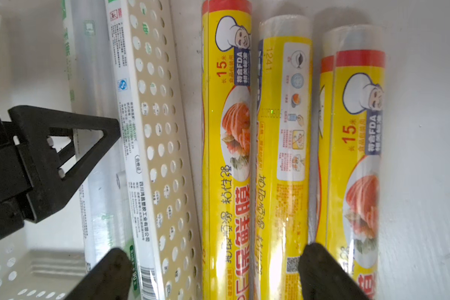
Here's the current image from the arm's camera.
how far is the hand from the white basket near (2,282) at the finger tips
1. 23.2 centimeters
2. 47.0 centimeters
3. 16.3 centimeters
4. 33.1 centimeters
4. 33.1 centimeters
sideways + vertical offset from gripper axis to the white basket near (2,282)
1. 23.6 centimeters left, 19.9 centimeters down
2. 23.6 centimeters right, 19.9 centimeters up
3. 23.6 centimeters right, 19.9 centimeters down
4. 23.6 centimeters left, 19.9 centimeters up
1. 23.6 centimeters left, 19.9 centimeters down
